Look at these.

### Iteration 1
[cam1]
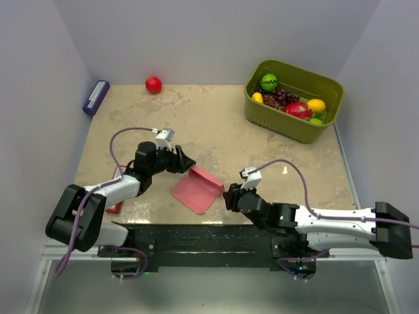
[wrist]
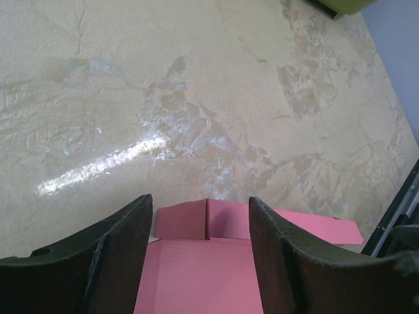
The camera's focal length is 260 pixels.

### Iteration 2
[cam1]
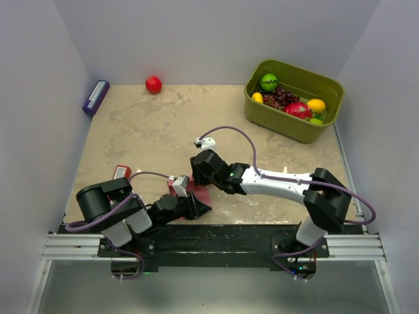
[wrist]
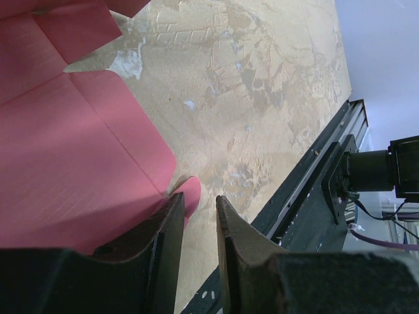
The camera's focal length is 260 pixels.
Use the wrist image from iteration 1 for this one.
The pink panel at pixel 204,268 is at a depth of 230 millimetres.

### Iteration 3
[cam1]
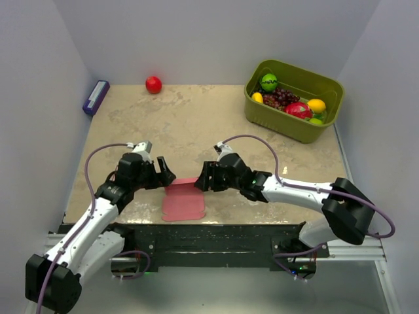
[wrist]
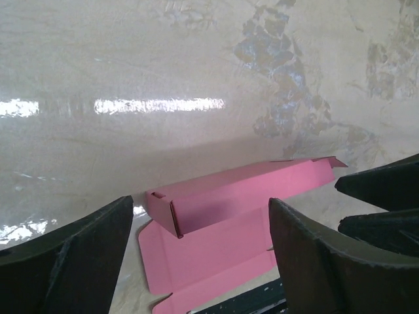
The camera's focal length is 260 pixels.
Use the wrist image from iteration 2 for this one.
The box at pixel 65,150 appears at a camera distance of 108 millimetres.
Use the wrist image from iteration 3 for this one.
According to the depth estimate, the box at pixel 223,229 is 268 millimetres from the camera.
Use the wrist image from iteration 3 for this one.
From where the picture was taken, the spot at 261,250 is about 294 millimetres away.
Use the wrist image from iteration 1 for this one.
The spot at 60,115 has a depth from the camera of 192 millimetres.
